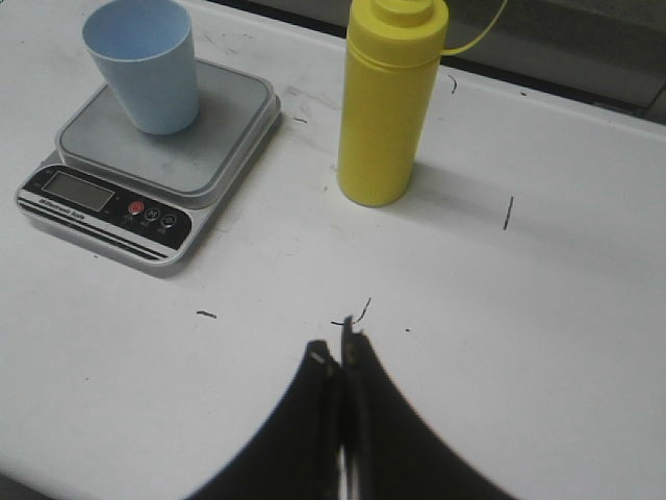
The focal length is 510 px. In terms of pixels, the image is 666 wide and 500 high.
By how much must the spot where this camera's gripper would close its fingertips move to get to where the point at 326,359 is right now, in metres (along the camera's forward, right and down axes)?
(-0.016, -0.004, -0.008)

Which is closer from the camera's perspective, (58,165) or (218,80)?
(58,165)

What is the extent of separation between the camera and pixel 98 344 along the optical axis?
36.5 centimetres

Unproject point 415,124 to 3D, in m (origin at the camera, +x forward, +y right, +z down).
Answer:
(0.372, 0.062, -0.082)

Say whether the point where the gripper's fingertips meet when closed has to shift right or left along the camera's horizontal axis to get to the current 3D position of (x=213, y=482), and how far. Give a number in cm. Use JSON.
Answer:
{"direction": "left", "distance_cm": 1.7}

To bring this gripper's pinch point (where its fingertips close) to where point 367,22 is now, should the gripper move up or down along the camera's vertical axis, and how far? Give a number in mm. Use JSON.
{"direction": "up", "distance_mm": 162}

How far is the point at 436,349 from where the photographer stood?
37.7 cm

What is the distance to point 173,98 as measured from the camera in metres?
0.388

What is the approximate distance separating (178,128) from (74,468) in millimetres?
255

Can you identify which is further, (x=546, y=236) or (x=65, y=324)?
(x=546, y=236)

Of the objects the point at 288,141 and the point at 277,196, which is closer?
the point at 277,196

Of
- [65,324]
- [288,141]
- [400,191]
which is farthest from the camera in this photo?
[288,141]

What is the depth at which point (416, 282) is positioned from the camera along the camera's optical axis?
40.7cm

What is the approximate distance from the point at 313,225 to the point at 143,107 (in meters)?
0.160

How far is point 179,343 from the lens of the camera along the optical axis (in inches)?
14.50

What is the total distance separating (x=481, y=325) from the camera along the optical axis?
389mm

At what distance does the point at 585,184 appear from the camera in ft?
1.543

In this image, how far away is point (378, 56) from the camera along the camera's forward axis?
31.7 centimetres

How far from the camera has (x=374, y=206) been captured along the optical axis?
444 mm

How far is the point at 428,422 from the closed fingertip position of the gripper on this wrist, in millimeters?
258

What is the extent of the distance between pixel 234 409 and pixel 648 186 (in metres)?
0.410

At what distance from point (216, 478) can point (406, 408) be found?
0.032m

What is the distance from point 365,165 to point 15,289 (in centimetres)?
27.9

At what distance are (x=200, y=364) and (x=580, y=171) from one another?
0.375 m

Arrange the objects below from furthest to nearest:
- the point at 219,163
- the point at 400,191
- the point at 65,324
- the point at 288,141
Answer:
1. the point at 288,141
2. the point at 400,191
3. the point at 219,163
4. the point at 65,324

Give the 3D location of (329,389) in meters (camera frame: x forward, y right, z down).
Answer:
(0.089, 0.000, 0.026)

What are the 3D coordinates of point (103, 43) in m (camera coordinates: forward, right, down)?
(0.377, -0.165, -0.142)
